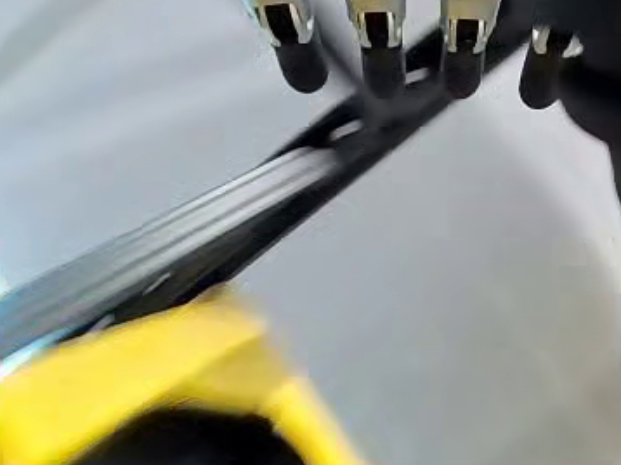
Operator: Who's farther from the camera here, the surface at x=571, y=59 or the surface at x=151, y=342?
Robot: the surface at x=151, y=342
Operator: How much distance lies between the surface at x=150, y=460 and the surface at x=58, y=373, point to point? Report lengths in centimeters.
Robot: 3.0 centimetres
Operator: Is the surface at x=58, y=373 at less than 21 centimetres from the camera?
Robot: yes
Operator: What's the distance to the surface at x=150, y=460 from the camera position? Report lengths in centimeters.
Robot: 12.9 centimetres
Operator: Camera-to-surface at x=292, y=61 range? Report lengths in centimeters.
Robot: 16.6 centimetres
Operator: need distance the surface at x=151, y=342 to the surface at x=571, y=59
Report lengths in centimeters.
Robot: 11.8 centimetres
